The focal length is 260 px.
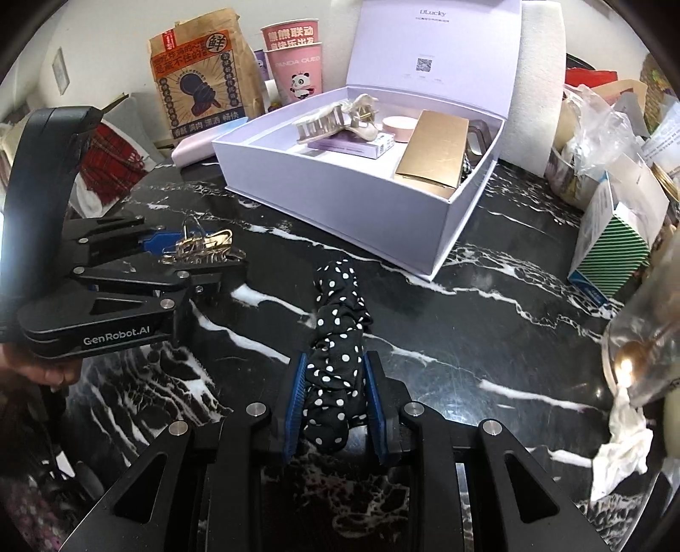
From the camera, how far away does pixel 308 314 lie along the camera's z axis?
0.152m

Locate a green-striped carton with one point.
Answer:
(616, 251)

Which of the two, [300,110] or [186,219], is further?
[300,110]

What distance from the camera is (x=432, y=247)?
5.41 inches

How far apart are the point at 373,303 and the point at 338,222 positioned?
2.44 inches

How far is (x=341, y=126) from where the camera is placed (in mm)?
247

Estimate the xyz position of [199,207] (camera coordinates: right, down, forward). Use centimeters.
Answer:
(-14.0, -8.5, 23.6)

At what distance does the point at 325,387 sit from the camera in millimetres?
101

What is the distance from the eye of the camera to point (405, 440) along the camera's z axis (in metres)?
0.067

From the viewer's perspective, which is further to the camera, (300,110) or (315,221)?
(300,110)

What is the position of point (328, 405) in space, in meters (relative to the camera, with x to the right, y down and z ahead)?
(-0.003, 0.046, 0.097)

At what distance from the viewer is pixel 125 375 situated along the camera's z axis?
0.439ft

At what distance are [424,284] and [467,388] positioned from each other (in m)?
0.069

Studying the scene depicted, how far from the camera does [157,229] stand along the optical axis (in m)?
0.152

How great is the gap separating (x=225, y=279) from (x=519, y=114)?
0.338m

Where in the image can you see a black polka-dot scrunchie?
[338, 353]

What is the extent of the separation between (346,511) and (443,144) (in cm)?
24.1

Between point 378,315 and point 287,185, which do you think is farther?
point 287,185

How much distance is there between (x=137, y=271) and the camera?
0.192 meters
